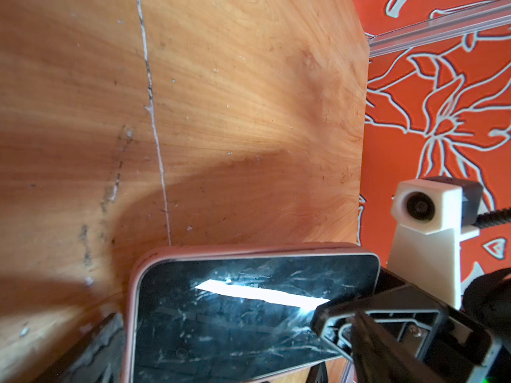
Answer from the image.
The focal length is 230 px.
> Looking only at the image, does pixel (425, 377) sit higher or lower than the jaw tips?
Lower
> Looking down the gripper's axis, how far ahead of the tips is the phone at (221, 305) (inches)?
Around 0.6 in
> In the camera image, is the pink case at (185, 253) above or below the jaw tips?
Above
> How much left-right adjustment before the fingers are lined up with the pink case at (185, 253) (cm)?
Left by 2.0 cm
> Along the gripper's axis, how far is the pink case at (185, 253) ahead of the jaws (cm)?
Around 1.7 cm
